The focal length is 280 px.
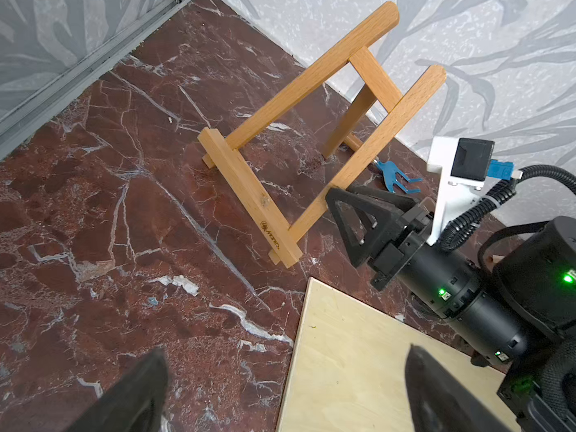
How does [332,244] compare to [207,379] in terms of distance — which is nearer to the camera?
[207,379]

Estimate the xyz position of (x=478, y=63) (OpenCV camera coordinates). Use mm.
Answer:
(349, -263, 501)

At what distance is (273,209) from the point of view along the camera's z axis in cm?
34.9

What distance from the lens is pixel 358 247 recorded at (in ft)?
0.896

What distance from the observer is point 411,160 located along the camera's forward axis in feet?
2.064

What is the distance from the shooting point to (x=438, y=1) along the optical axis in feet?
1.477

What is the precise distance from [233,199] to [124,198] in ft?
0.435

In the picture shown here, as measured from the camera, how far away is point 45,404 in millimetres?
238

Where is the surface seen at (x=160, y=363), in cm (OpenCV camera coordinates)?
(-4.2, 4.6, 9.3)

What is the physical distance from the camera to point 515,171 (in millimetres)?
224

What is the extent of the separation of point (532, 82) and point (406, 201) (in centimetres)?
42.8

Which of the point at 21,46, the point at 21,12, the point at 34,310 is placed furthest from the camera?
the point at 21,46

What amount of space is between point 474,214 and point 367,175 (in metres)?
0.312

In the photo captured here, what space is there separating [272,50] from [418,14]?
268 millimetres

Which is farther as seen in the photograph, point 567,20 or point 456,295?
point 567,20

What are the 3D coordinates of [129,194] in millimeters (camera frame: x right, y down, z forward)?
(-187, -24, 323)

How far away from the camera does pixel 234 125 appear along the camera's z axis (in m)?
0.429

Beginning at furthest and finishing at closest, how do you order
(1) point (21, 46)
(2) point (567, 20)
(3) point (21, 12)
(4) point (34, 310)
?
(2) point (567, 20) → (1) point (21, 46) → (3) point (21, 12) → (4) point (34, 310)

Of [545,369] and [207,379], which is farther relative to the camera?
[207,379]

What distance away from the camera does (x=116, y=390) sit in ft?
0.248

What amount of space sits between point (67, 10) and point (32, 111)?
128mm

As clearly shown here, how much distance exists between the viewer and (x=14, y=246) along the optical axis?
0.260m
